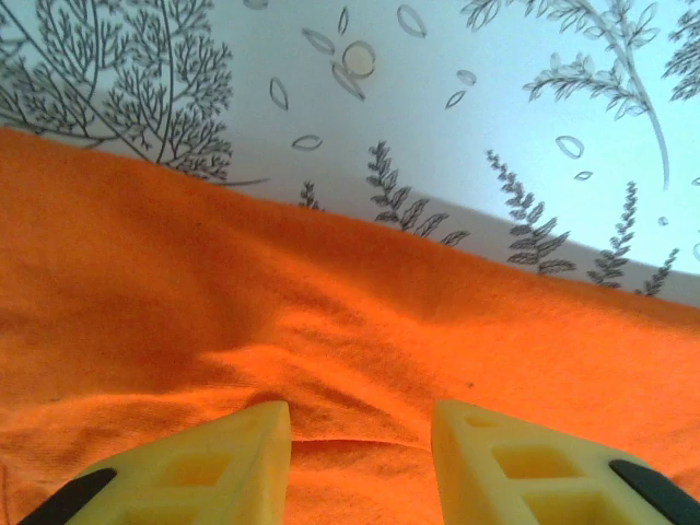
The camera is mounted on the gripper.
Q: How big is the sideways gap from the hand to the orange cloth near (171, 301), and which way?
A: Left 47 millimeters.
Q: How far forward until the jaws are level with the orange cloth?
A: Roughly 21 millimeters.
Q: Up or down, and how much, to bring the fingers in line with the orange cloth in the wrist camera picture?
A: Up 18 millimeters.
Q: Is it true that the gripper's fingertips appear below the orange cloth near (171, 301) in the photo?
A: Yes.
